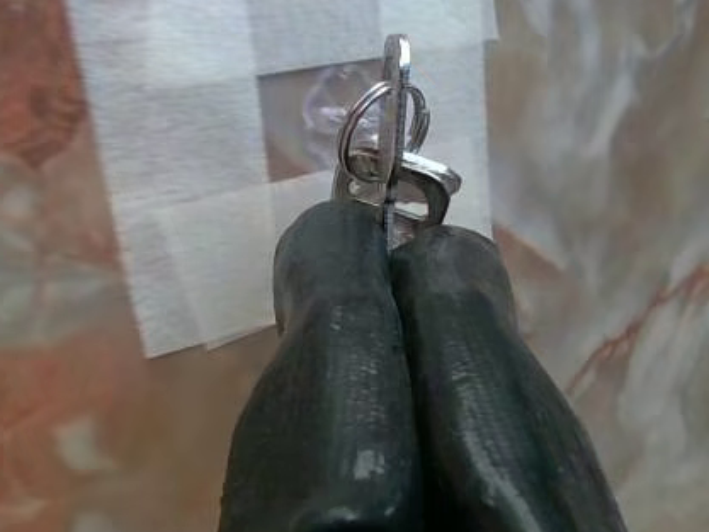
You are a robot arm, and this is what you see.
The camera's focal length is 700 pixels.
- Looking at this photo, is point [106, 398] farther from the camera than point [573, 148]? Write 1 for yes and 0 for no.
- 0
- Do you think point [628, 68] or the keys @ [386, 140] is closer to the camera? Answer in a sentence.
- Comparing how far point [628, 68] and the keys @ [386, 140] are from the camera, the nearer is the keys @ [386, 140].
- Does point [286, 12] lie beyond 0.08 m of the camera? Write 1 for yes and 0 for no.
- 1
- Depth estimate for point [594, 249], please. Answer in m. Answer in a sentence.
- The camera is separated from point [594, 249] by 0.230 m.
